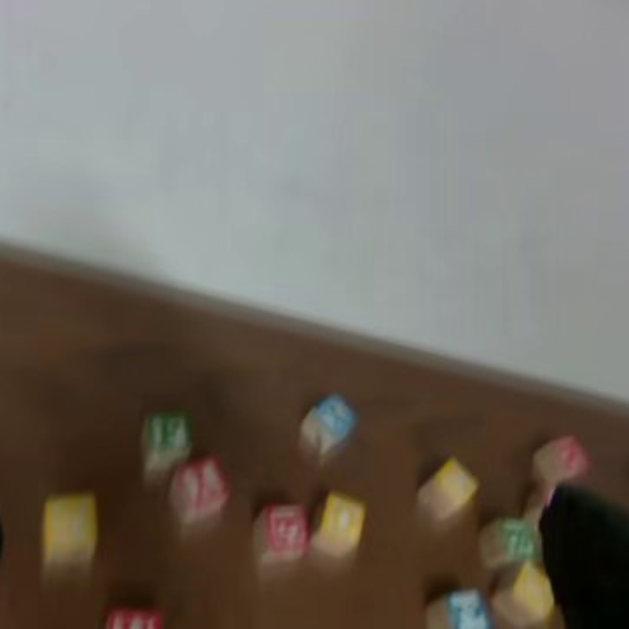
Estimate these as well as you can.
1. Seen from the camera, does reaching the wooden cube located at (446, 495) from its right put the hand between the block located at (341, 516) and the wooden cube located at (446, 495)?
No.
2. After a horizontal flip of the image, would the wooden cube located at (446, 495) sit on the right side of the block located at (341, 516)?
No.
